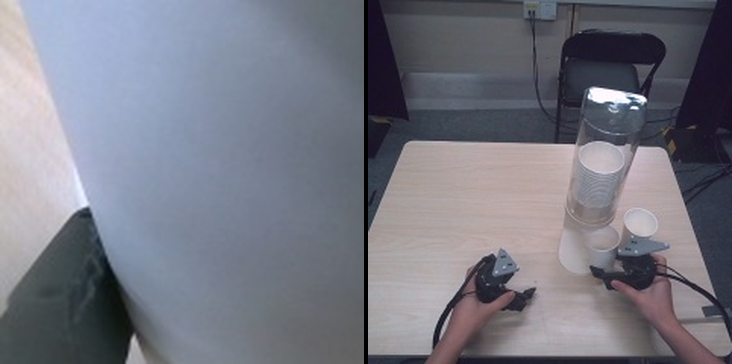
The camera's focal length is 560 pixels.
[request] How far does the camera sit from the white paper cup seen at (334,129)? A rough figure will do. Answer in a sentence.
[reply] The distance between the lens and the white paper cup seen at (334,129) is 41 millimetres.
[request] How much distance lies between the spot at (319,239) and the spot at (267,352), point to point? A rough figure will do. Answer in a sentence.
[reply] Between the spot at (319,239) and the spot at (267,352), the distance is 22 millimetres.
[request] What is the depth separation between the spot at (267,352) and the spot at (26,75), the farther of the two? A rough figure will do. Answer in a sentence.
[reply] In this image, the spot at (26,75) is behind the spot at (267,352) by roughly 130 millimetres.
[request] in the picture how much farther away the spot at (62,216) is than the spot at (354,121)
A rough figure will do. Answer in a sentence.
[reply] The extra depth of the spot at (62,216) over the spot at (354,121) is 116 millimetres.
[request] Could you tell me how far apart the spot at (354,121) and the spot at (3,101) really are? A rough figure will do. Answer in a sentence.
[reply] As the crow flies, the spot at (354,121) to the spot at (3,101) is 166 millimetres.
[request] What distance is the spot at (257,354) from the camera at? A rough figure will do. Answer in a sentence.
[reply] By my estimate, the spot at (257,354) is 67 millimetres from the camera.
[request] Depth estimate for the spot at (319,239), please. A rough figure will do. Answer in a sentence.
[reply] From the viewpoint of this photo, the spot at (319,239) is 50 millimetres away.
